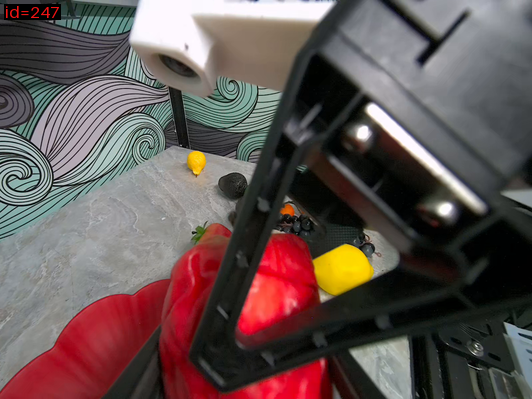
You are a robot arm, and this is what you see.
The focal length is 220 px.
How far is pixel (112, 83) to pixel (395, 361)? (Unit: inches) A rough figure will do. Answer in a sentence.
The distance is about 31 inches.
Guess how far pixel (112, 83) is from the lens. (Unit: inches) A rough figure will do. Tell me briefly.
About 22 inches.
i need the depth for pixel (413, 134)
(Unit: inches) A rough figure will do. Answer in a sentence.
It's roughly 2 inches from the lens.
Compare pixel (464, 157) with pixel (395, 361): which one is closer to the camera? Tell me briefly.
Going with pixel (464, 157).
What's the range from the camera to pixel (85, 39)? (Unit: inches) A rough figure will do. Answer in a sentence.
I'd say 19 inches.
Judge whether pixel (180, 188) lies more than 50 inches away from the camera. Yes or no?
No
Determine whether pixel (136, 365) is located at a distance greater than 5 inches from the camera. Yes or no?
No
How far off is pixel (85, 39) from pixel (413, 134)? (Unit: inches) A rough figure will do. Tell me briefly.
Around 28 inches, point to point.
